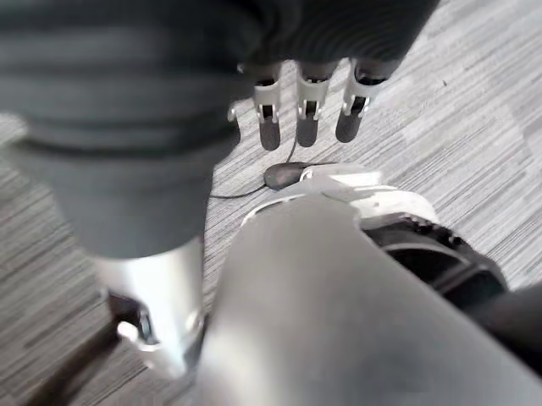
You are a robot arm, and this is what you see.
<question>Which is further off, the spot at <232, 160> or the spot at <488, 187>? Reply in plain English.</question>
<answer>The spot at <488, 187> is the more distant one.</answer>
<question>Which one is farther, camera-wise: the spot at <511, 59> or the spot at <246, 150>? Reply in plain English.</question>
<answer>The spot at <511, 59> is the more distant one.</answer>
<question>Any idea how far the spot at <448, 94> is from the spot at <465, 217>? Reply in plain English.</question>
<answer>I'd say 0.327 m.</answer>
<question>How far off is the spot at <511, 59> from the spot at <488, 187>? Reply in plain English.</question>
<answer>It's about 0.332 m.</answer>
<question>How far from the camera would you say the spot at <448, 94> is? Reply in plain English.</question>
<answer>Around 0.657 m.</answer>
